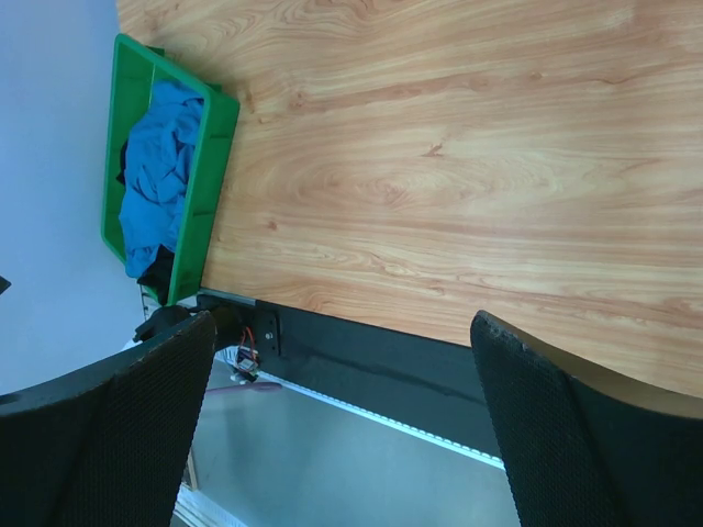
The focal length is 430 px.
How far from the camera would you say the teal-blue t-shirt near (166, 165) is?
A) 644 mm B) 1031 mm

A

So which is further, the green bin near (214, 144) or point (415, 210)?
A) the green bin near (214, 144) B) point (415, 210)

A

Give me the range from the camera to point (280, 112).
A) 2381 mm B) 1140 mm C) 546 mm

C

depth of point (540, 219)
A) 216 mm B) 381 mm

B

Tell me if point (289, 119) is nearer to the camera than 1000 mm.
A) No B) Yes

B

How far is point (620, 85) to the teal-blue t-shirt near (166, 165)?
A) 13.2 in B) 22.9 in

B

